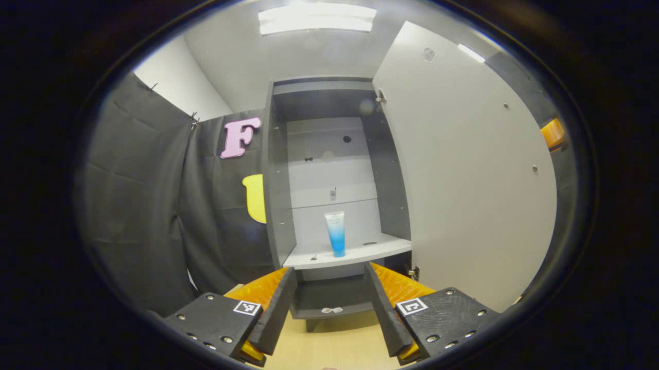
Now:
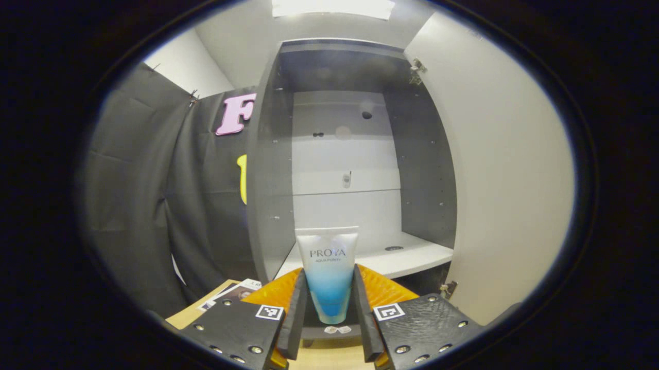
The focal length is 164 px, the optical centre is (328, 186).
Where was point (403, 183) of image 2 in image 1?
[378, 193]
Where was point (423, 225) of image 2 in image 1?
[394, 226]
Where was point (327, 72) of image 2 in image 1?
[311, 106]
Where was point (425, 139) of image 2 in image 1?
[389, 159]
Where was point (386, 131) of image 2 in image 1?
[363, 152]
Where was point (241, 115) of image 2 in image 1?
[241, 140]
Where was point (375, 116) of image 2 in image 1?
[354, 140]
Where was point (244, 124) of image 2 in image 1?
[245, 149]
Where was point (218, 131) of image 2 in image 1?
[222, 155]
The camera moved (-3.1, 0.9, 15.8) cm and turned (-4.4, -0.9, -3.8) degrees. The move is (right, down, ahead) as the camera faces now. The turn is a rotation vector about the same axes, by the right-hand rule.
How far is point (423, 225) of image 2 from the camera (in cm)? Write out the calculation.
Match in image 1: (394, 226)
Lens distortion: too large to triangulate
Depth: about 40.1 cm
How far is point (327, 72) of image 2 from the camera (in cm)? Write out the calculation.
Match in image 1: (311, 106)
Lens distortion: too large to triangulate
Depth: about 43.5 cm
